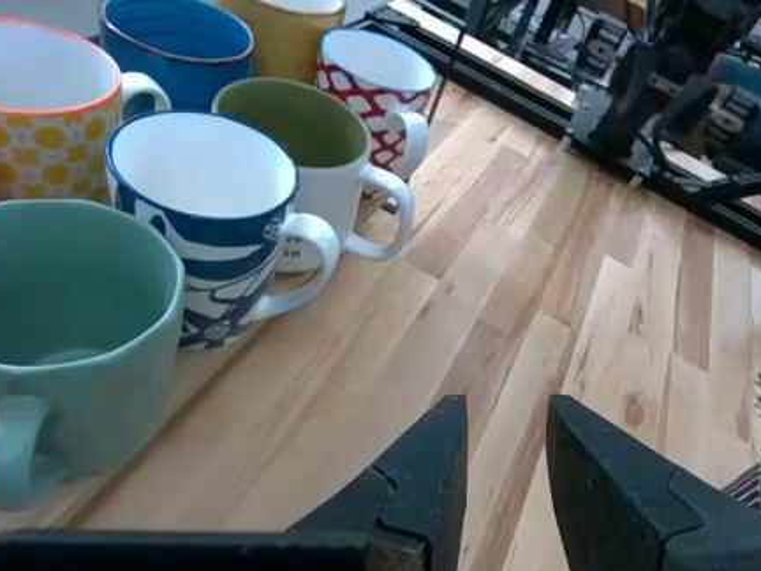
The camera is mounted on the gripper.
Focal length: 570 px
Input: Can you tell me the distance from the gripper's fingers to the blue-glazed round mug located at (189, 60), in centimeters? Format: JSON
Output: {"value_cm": 31.9}
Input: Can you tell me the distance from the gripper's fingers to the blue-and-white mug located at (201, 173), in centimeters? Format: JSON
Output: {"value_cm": 22.0}
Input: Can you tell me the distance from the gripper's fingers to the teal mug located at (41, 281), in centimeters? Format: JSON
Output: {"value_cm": 24.0}
